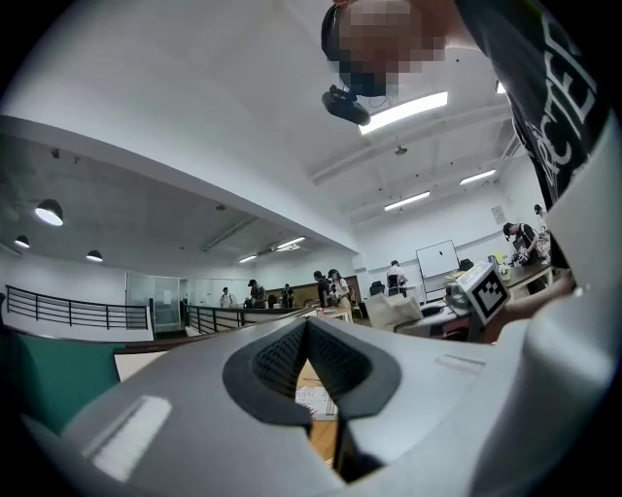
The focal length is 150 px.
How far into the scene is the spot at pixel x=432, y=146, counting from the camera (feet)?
The camera is 7.5 ft from the spot at pixel x=432, y=146.
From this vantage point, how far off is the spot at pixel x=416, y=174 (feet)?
It's roughly 10.2 ft from the lens.
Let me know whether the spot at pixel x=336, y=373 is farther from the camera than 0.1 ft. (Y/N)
Y
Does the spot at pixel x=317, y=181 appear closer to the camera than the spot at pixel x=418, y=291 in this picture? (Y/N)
Y
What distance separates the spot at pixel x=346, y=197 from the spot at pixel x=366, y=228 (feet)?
It comes to 5.2 ft.
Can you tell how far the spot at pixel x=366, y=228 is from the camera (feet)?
15.6 ft from the camera.
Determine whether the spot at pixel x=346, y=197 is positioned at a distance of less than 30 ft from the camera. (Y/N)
Y
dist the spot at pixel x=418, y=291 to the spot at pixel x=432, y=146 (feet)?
Around 13.2 ft, point to point.
